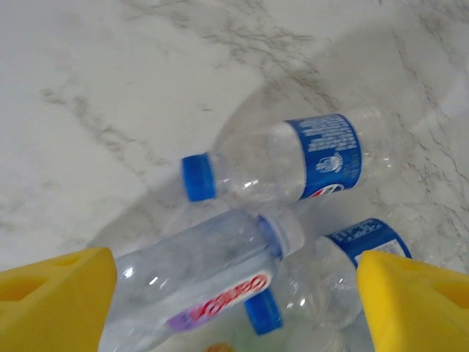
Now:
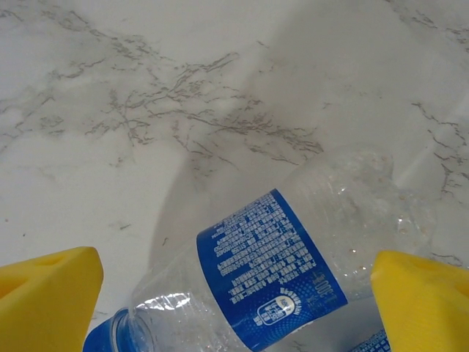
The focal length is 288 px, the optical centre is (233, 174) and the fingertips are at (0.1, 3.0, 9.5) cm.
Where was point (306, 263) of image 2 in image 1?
[352, 144]
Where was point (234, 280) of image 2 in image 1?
[312, 140]
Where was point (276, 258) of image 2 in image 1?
[337, 137]
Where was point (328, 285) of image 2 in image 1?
[357, 161]
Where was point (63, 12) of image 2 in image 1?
out of view
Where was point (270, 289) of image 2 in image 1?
[330, 151]
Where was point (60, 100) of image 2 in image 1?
[192, 6]
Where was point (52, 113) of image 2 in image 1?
[183, 11]
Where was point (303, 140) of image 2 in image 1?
[334, 106]
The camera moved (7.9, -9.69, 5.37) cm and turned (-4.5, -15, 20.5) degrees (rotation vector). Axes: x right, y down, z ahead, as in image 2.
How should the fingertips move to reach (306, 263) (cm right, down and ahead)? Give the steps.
In image 1: (352, 144)
Lens distortion: small
With the camera's turn undone = (352, 144) rotated by (4.5, 15, -20.5) degrees = (428, 53)
Shift in y = 53 - 263 = -210 px
Pixels from centre = 53 - 174 = -121 px
Depth = (focal length · move down - pixels from centre · move ahead) / shift = (288 · (-9.69) - (-121) · 5.37) / (-210) = (-2790.72 - (-649.77)) / (-210) = -2140.95 / (-210) = 10.2 cm
Right of the camera = (x - centre x) · depth / focal length = (306 - 233) · 10.2 / 288 = 2.6 cm
Down from the camera = (y - centre y) · depth / focal length = (263 - 174) · 10.2 / 288 = 3.2 cm
From the fingertips = (right, down, depth) - fingertips = (2.6, 3.2, 10.2) - (0.1, 3.0, 9.5) = (2.5, 0.2, 0.7) cm
Between the fingers? maybe
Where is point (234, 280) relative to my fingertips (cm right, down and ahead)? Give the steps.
In image 1: (312, 140)
Lens distortion: small
With the camera's turn undone = (312, 140) rotated by (4.5, 15, -20.5) degrees = (378, 69)
Shift in y = 69 - 280 = -211 px
Pixels from centre = 69 - 174 = -105 px
Depth = (focal length · move down - pixels from centre · move ahead) / shift = (288 · (-9.69) - (-105) · 5.37) / (-211) = (-2790.72 - (-563.85)) / (-211) = -2226.87 / (-211) = 10.6 cm
Right of the camera = (x - centre x) · depth / focal length = (234 - 233) · 10.6 / 288 = 0.0 cm
Down from the camera = (y - centre y) · depth / focal length = (280 - 174) · 10.6 / 288 = 3.9 cm
From the fingertips = (right, down, depth) - fingertips = (0.0, 3.9, 10.6) - (0.1, 3.0, 9.5) = (-0.1, 0.9, 1.1) cm
Between the fingers? maybe
